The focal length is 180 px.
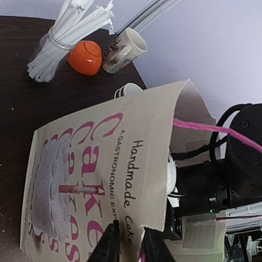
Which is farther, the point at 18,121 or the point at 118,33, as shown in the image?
the point at 118,33

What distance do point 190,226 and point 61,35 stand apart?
0.358 meters

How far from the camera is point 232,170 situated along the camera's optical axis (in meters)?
0.114

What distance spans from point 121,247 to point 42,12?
60.3cm

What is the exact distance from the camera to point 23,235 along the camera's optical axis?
0.221 metres

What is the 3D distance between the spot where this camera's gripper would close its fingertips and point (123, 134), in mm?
55

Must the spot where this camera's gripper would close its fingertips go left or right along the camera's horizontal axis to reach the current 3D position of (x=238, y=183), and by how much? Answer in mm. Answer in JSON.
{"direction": "right", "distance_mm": 79}

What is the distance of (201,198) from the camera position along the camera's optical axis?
16.1 cm

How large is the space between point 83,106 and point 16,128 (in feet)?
0.605

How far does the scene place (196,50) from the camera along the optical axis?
61.9 cm

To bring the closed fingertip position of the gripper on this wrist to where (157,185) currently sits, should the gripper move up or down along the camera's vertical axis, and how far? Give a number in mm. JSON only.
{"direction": "up", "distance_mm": 30}

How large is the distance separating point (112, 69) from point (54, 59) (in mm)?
253

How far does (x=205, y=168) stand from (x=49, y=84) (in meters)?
0.373

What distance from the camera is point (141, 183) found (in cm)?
8.7

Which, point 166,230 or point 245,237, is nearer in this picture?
point 166,230

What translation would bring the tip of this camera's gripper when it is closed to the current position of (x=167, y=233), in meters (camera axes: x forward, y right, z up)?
(0.063, 0.035, -0.043)

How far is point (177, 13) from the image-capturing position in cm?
61.7

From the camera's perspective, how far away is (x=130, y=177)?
0.304 ft

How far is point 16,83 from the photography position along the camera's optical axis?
327 mm

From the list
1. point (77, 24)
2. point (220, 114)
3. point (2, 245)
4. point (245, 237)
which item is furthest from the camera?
point (245, 237)

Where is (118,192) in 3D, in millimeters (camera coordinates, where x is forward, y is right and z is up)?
(95, -7, -33)

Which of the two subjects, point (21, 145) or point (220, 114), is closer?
point (21, 145)

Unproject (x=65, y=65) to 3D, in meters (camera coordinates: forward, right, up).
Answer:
(0.446, -0.174, 0.174)

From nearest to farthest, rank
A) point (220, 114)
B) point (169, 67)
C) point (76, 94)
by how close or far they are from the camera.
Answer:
point (76, 94) → point (220, 114) → point (169, 67)

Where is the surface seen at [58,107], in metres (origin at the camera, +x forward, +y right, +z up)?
(0.387, -0.163, 0.052)

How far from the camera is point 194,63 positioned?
63.8cm

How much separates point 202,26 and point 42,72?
0.577 m
